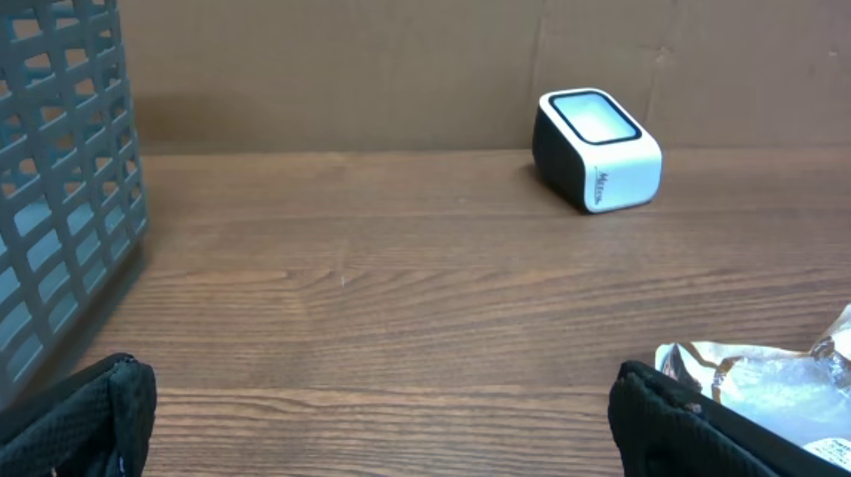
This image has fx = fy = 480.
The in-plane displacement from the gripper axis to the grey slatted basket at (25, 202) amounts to 18.6 cm left and 3.4 cm down.
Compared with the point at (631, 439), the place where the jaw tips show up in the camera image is higher.
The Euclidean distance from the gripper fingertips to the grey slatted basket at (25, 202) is 24.6 cm.
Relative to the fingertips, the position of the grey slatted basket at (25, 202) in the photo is higher.
